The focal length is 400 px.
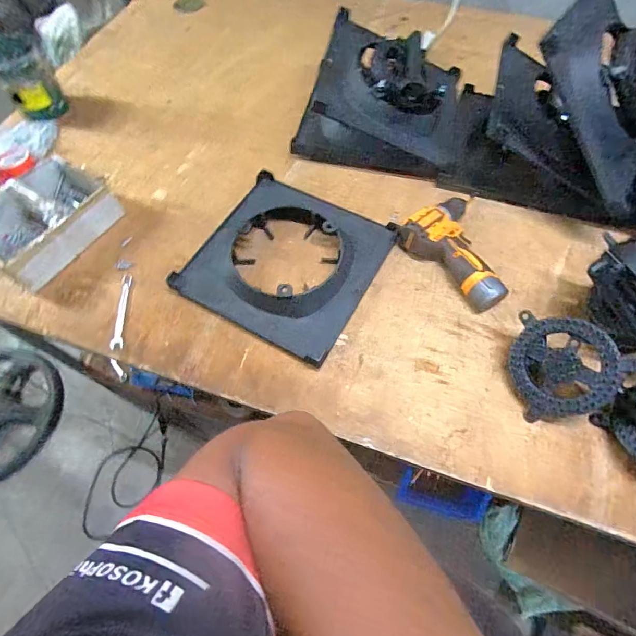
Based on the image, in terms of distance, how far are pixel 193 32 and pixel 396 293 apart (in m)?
0.925

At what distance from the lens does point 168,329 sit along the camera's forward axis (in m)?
0.654

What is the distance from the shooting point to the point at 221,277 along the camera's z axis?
2.207ft

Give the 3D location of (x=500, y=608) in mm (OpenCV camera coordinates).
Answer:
(476, 755, 1038)

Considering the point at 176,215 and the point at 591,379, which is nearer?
the point at 591,379

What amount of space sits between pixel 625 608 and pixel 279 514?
3.987 ft

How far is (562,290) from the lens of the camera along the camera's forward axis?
66.8cm

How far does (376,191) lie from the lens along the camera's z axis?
0.808 meters

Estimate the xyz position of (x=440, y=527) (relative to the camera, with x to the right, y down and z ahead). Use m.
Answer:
(0.314, 0.535, 1.018)

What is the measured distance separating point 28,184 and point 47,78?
0.328 meters

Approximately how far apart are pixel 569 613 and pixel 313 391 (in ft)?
3.203

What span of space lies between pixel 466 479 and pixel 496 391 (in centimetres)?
13.9

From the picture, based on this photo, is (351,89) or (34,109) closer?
(351,89)

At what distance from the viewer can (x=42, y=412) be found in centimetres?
147.5

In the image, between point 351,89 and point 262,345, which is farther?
point 351,89

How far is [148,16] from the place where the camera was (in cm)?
109.9

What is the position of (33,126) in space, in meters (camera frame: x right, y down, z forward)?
(-0.603, -0.406, 0.844)

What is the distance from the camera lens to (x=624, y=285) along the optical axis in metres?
0.532

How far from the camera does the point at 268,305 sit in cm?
63.1

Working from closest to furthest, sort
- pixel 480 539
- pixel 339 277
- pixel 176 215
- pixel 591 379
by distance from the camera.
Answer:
pixel 591 379 → pixel 339 277 → pixel 176 215 → pixel 480 539

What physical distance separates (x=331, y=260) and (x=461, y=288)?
0.730ft

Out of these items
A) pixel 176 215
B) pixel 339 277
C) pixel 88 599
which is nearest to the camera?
pixel 88 599

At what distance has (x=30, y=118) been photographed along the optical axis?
85.1 centimetres
